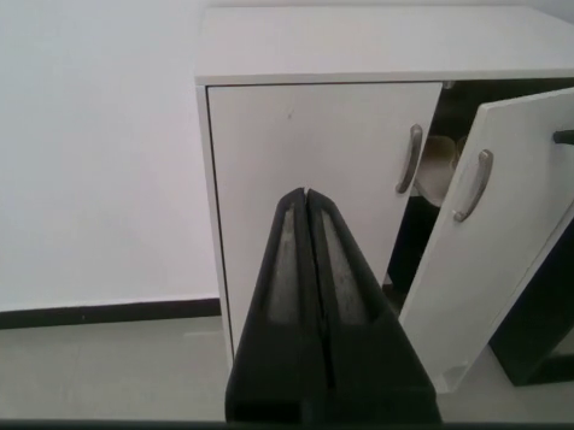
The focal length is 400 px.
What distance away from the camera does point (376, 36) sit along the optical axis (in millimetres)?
477

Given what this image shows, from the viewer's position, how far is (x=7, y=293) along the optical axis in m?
0.909

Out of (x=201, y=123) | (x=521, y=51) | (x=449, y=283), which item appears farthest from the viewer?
(x=449, y=283)

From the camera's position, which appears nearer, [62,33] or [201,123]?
[201,123]

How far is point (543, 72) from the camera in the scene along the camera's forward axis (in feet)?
1.379

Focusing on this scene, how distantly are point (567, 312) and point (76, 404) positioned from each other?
3.398 ft

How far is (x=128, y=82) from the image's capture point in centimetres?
63.8

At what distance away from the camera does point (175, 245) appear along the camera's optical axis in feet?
2.852

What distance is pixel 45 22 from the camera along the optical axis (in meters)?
0.571

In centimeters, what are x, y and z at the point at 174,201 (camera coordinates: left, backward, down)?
(23.0, -79.3, -2.7)

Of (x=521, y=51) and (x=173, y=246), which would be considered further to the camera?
(x=173, y=246)

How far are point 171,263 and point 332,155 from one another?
0.587 m

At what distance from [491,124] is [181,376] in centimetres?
83.6

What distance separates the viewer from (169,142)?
2.332ft

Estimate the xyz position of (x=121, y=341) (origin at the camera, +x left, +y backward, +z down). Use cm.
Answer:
(41.7, -97.1, 31.8)

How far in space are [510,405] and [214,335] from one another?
2.368 feet

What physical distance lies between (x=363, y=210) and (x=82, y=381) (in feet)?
2.626

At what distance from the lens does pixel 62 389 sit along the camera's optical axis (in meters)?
0.883

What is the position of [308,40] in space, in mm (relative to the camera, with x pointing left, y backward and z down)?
(-23, -461, -202)

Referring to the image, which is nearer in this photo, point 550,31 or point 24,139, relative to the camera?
point 550,31

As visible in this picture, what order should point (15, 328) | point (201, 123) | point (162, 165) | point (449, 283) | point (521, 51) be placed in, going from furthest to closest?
point (15, 328) → point (162, 165) → point (449, 283) → point (521, 51) → point (201, 123)

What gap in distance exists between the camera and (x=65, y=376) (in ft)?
2.963

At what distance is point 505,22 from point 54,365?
112.2cm
